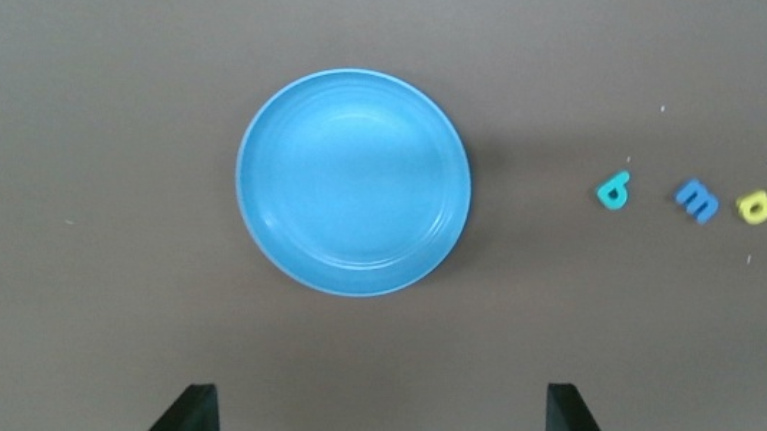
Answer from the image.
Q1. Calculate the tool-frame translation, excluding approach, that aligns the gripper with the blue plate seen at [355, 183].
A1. 1.8 in left, then 1.4 in up

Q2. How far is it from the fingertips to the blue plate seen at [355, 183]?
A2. 13.1 in

